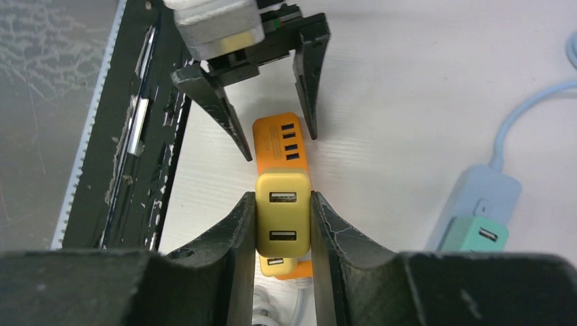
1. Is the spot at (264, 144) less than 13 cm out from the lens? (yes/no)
no
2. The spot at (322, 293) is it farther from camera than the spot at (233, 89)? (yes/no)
no
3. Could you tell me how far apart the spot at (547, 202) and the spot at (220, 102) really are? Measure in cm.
around 31.1 cm
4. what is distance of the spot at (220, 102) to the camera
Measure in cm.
around 23.9 cm
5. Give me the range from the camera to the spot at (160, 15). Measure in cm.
around 37.8 cm
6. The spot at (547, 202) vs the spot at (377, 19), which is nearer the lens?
the spot at (547, 202)
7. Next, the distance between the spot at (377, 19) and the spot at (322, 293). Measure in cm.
around 33.2 cm
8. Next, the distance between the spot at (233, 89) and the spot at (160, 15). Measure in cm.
around 14.9 cm
